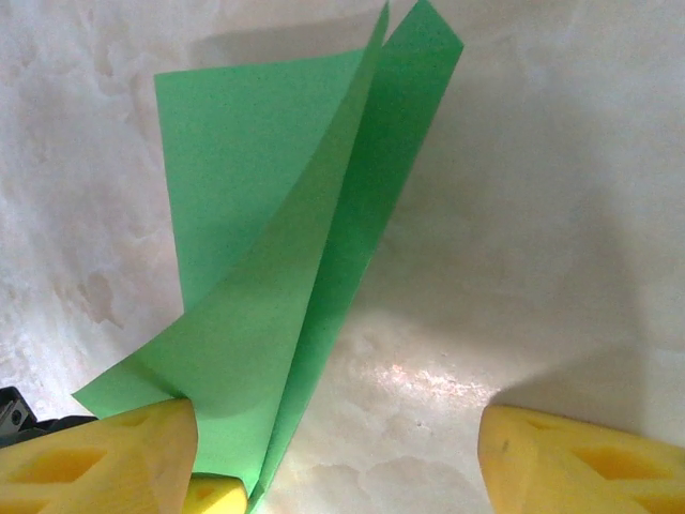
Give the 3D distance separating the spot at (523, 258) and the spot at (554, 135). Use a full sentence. Measured in 3D, the distance from the spot at (523, 258) to the spot at (554, 135) is 23 millimeters.
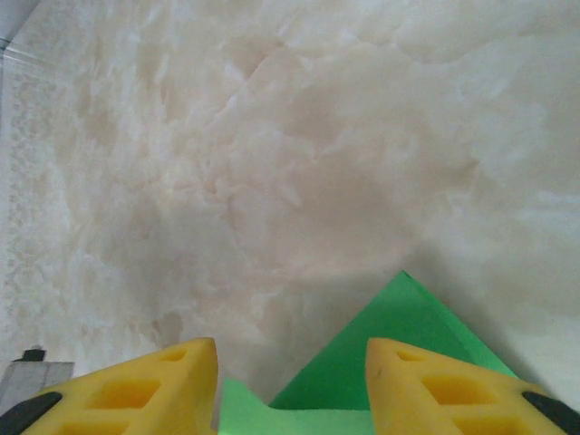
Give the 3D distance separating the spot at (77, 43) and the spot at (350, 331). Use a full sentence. Measured in 3D, the distance from the spot at (77, 43) to the spot at (350, 331) is 447 millimeters.
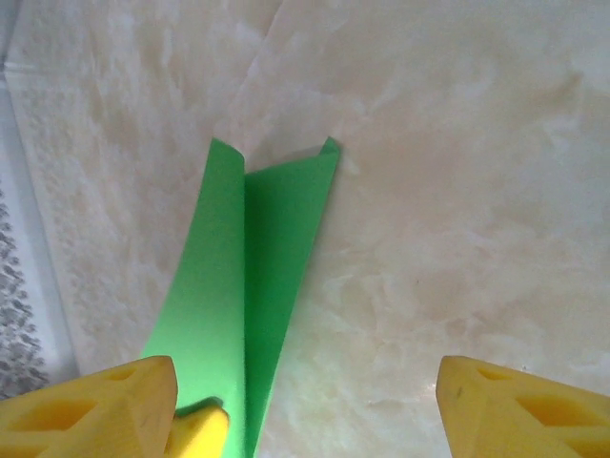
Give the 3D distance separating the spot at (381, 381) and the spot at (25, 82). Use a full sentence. Measured in 3D, the distance from the spot at (381, 381) to the spot at (25, 82) is 641 millimeters.
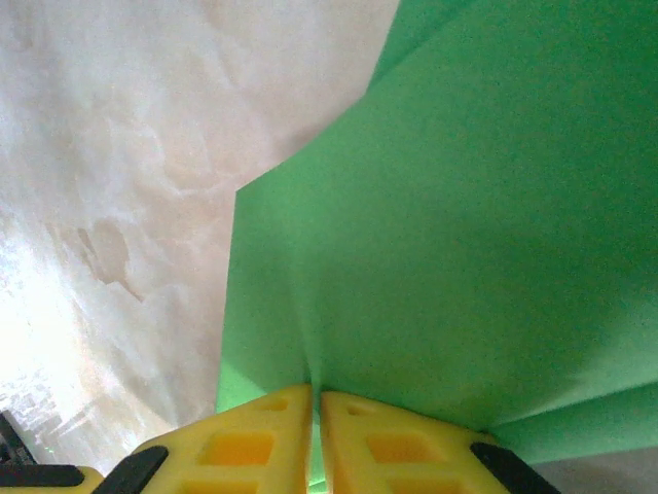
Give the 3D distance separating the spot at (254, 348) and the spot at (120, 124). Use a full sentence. Measured in 3D, the distance from the spot at (254, 348) to the spot at (120, 124) is 74 millimeters.
